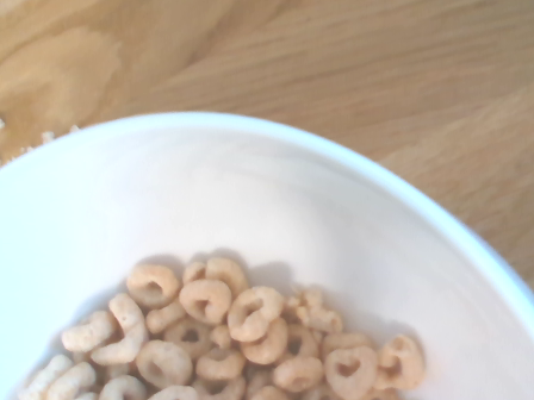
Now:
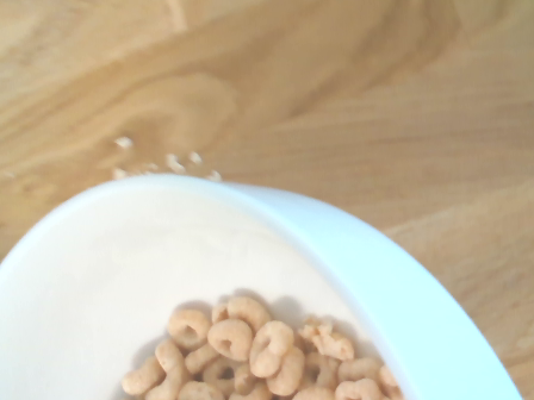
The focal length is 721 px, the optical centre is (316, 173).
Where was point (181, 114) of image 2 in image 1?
[59, 82]
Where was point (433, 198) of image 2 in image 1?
[367, 144]
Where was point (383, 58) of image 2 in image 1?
out of view
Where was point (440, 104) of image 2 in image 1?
[367, 21]
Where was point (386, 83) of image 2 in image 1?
[298, 6]
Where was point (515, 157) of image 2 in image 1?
[469, 76]
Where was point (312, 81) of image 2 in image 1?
[209, 17]
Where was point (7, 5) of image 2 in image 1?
out of view
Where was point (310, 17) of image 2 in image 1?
out of view
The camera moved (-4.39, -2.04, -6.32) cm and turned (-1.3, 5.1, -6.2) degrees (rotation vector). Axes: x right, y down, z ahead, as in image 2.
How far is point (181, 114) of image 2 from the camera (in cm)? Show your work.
In image 1: (59, 82)
Lens distortion: small
Without the rotation = (59, 82) rotated by (1.3, -5.1, 6.2) degrees = (-4, 30)
Parallax in x = -4 - 181 = -185 px
Pixels from centre = -4 - 316 = -320 px
Depth = (focal length × move right - pixels from centre × move ahead) / parallax = (721 × (-4.39) - (-320) × (-6.32)) / (-185) = (-3165.19 - 2022.4) / (-185) = -5187.59 / (-185) = 28.0 cm
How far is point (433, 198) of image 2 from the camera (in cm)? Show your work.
In image 1: (367, 144)
Lens distortion: small
Without the rotation = (367, 144) rotated by (1.3, -5.1, 6.2) degrees = (307, 130)
Parallax in x = 307 - 433 = -126 px
Pixels from centre = 307 - 316 = -9 px
Depth = (focal length × move right - pixels from centre × move ahead) / parallax = (721 × (-4.39) - (-9) × (-6.32)) / (-126) = (-3165.19 - 56.88) / (-126) = -3222.07 / (-126) = 25.6 cm
